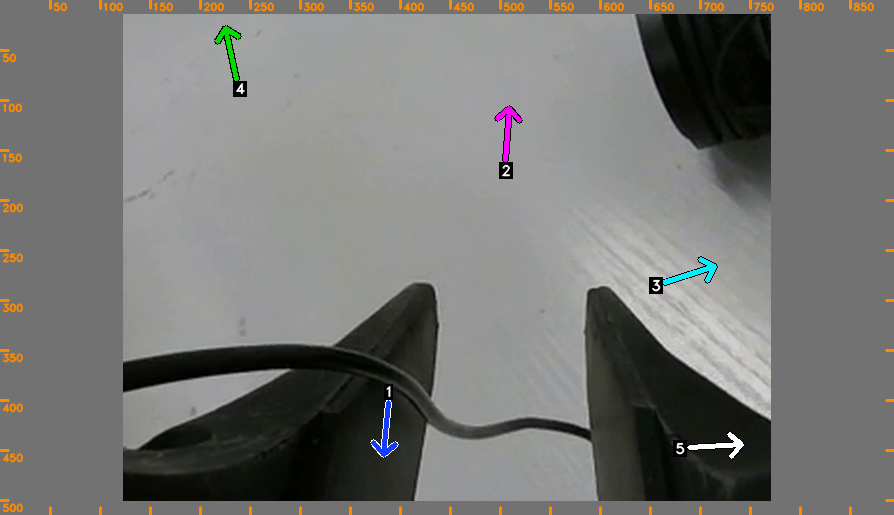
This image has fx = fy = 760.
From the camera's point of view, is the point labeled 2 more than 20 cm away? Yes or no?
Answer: yes
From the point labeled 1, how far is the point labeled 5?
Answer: 5.1 cm
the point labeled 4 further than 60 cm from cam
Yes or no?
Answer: no
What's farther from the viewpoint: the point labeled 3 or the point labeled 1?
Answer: the point labeled 3
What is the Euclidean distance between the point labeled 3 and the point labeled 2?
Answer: 11.3 cm
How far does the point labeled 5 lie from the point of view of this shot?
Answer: 7.1 cm
